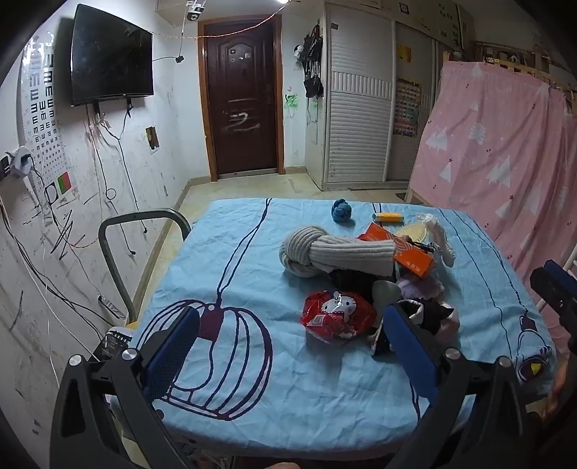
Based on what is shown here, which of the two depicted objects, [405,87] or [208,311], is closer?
[208,311]

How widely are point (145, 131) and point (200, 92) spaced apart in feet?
3.433

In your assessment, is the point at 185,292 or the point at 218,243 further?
the point at 218,243

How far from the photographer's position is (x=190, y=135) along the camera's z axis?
213.9 centimetres

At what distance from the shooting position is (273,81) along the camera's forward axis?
203.2 cm

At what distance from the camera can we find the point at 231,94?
2.023m

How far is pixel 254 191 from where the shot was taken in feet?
7.415

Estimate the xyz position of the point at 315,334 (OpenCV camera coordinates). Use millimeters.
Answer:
(22, 77, 182)

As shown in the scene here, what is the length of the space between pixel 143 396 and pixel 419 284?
0.248 metres

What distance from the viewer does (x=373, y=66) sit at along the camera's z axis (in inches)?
58.41

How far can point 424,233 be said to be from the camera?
0.258 m

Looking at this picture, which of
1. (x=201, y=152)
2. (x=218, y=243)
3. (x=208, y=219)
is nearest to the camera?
(x=218, y=243)

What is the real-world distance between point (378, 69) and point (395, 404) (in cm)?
240.6

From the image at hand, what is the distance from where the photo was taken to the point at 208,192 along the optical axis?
7.492 feet

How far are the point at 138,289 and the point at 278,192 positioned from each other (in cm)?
160.3

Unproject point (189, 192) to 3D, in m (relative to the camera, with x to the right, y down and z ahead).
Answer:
(-1.152, -0.607, 2.304)

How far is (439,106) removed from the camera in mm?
1235

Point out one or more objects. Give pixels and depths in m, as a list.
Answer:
- red cartoon-cat wrapper (337,316): 0.186 m
- light blue cloth (259,397): 0.151 m
- yellow bar (387,217): 0.356 m
- orange carton (405,251): 0.218 m
- blue yarn ball (342,212): 0.351 m
